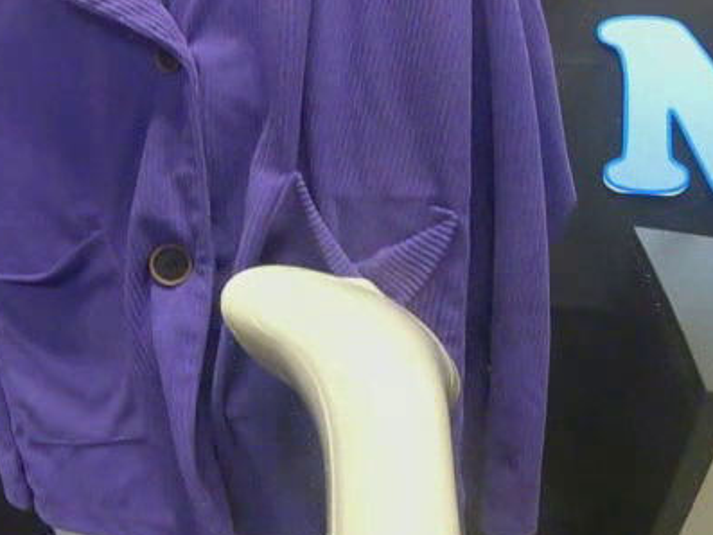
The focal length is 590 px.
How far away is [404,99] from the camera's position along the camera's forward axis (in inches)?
11.07

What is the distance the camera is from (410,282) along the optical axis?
0.280m

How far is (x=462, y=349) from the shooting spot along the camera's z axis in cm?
31.4

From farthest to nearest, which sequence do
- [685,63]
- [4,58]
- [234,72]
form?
[685,63], [4,58], [234,72]

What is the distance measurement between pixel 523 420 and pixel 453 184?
16.2cm

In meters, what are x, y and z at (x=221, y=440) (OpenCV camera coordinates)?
(-0.070, 0.098, 0.281)

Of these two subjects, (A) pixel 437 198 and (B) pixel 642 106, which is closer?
(A) pixel 437 198

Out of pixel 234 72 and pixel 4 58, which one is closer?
pixel 234 72

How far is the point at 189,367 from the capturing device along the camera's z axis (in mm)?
280

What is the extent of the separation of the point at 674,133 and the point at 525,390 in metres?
0.575

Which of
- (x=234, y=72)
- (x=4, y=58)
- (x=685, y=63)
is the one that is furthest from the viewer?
(x=685, y=63)

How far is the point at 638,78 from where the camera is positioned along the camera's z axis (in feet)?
2.292

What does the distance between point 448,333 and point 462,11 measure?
0.192 m

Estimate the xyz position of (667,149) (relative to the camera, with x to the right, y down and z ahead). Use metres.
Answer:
(0.401, -0.201, 0.698)

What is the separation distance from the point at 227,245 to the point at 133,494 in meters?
0.171

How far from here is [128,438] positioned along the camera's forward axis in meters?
0.298

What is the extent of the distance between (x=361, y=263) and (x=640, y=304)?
223 mm

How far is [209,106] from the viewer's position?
274mm

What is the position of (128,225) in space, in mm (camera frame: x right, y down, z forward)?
(-121, -31, 300)

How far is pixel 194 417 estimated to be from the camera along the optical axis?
0.904ft

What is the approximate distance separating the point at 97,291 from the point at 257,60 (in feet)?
0.535

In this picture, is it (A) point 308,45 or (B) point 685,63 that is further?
(B) point 685,63

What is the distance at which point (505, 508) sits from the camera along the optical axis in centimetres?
34.3
